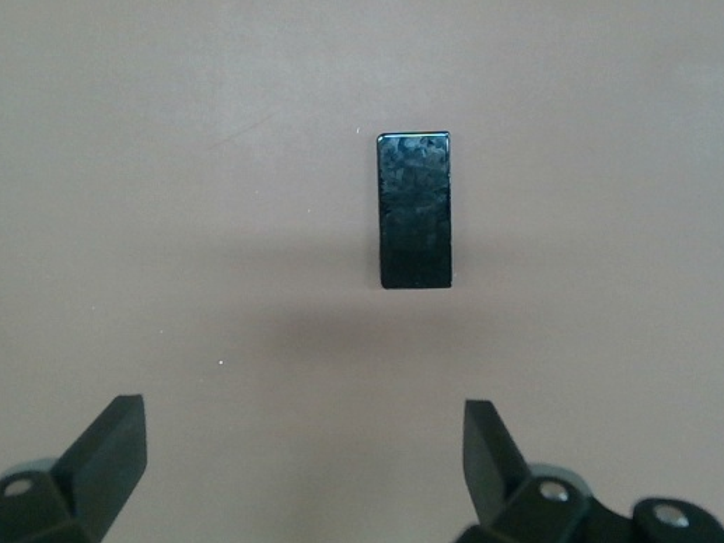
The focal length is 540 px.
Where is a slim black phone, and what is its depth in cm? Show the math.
Pixel: (418, 207)
Endpoints: (413, 133), (415, 287)
Size in the image = sqrt((415 - 413)^2 + (287 - 133)^2) = 154 px
Actual size ≈ 15.4 cm
Depth = focal length * actual size / size in the image = 540 * 15.4 / 154 = 54.0 cm
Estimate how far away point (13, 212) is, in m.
0.540
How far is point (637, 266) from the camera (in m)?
0.551
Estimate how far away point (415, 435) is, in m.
0.568
